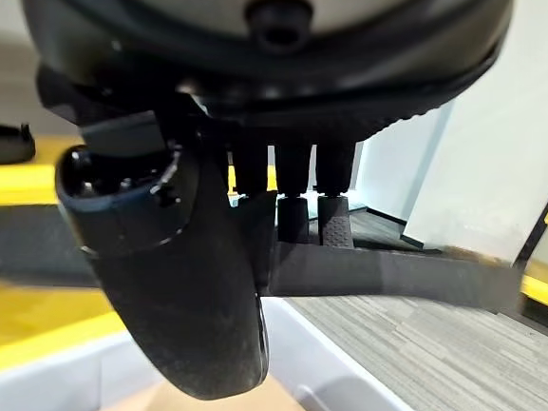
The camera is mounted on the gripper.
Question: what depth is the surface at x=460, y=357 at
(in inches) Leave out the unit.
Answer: 40.4

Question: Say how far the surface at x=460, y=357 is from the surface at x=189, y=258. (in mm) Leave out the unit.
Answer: 1296

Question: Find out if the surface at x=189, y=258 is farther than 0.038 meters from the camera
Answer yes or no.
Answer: Yes.

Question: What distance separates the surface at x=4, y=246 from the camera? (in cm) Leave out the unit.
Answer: 6.4

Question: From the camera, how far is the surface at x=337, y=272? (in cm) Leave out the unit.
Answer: 8.7

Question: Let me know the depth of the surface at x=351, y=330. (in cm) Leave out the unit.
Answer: 104.3

